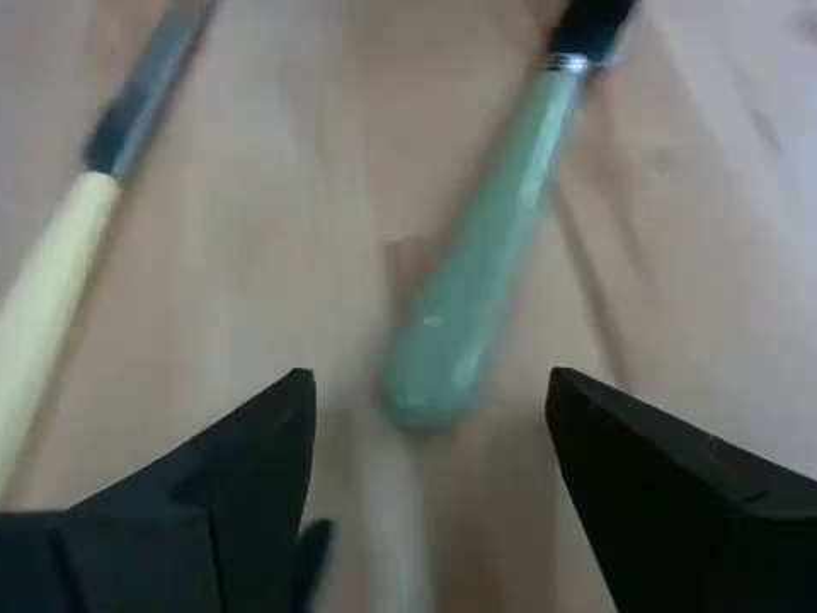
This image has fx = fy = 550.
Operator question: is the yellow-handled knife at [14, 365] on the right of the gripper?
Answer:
No.
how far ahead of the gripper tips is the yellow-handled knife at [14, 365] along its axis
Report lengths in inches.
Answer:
0.5 in.
